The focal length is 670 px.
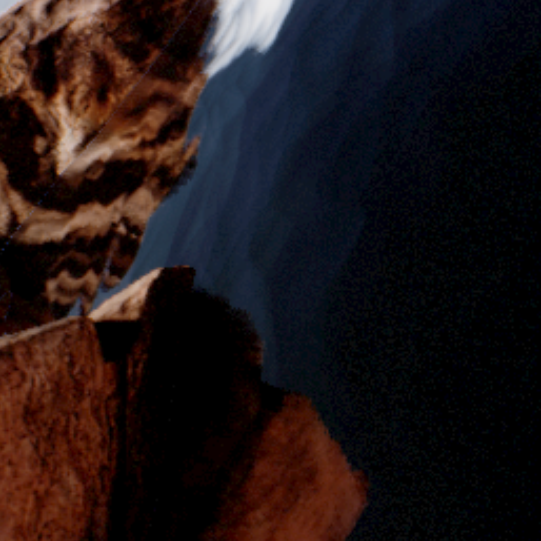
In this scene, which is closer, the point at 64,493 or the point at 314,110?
the point at 64,493

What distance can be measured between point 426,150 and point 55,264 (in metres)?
29.7

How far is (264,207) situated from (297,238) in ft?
10.8

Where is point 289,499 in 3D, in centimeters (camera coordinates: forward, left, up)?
(1747, -66, -547)

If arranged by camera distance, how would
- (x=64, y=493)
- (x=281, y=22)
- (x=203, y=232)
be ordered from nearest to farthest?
(x=64, y=493) < (x=203, y=232) < (x=281, y=22)

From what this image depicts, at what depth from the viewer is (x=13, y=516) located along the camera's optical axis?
1939 centimetres

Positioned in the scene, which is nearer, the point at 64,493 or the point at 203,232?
the point at 64,493

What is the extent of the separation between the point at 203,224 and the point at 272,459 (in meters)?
12.5

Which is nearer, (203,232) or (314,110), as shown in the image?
(314,110)

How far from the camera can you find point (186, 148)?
112ft

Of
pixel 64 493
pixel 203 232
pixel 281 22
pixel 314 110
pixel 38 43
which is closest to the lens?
pixel 64 493

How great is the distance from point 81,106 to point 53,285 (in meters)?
14.4

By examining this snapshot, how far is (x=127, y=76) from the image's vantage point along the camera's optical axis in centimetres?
4760

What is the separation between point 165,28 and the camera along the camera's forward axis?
4575 cm

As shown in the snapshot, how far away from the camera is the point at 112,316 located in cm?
2407

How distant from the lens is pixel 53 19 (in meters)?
48.3

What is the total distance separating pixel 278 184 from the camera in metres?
24.8

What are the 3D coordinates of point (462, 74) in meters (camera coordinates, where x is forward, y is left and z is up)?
(18.32, -5.53, 5.71)

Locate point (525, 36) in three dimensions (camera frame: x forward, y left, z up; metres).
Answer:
(16.65, -6.85, 6.35)

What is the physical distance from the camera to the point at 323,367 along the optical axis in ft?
60.3

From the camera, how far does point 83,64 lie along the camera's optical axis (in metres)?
48.2

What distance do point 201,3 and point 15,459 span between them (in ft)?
109

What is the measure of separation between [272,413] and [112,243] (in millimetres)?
19754
